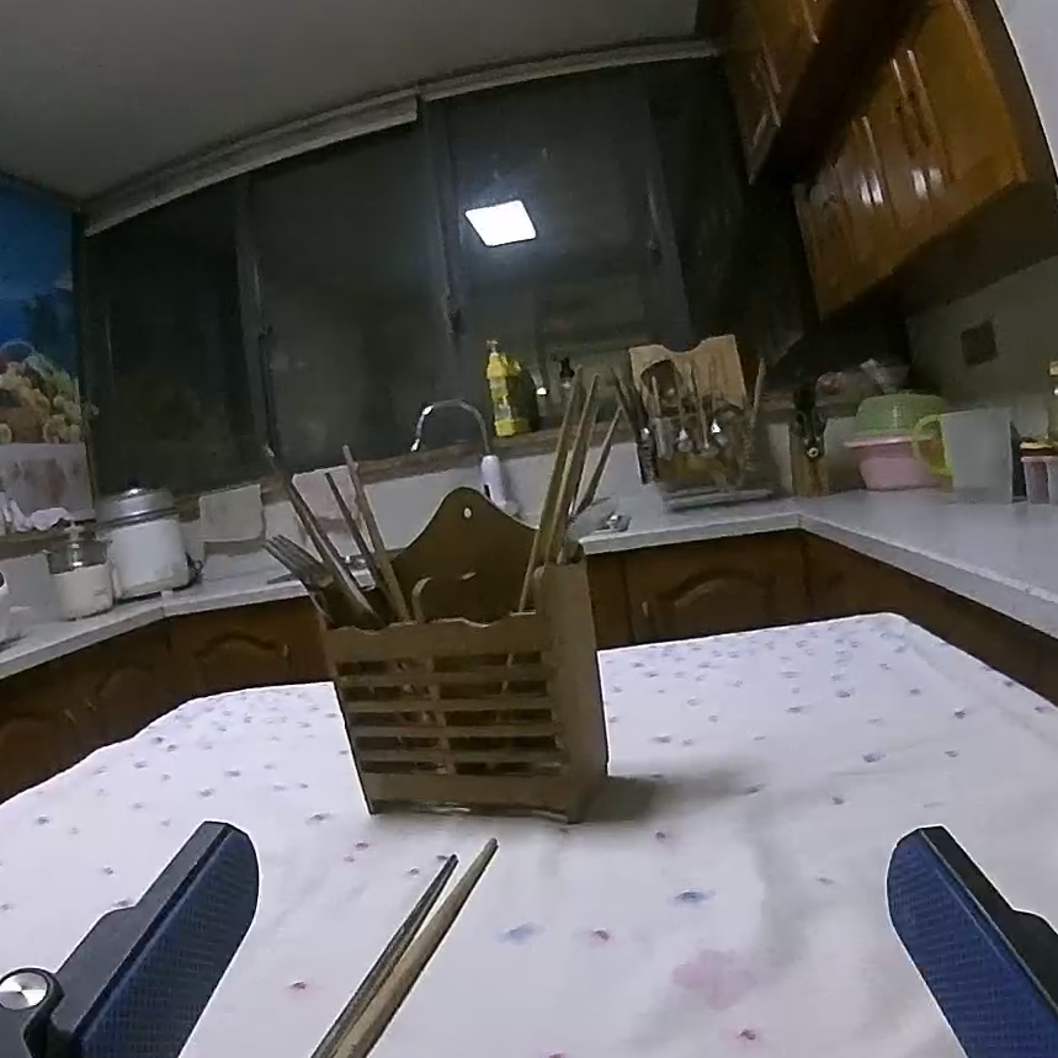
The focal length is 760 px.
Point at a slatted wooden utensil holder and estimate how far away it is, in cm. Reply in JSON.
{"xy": [466, 706], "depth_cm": 40.4}
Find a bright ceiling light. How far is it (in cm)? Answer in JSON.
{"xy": [500, 222], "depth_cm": 205.8}
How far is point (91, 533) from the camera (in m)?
1.65
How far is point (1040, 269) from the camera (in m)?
1.17
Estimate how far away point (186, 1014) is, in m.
0.08
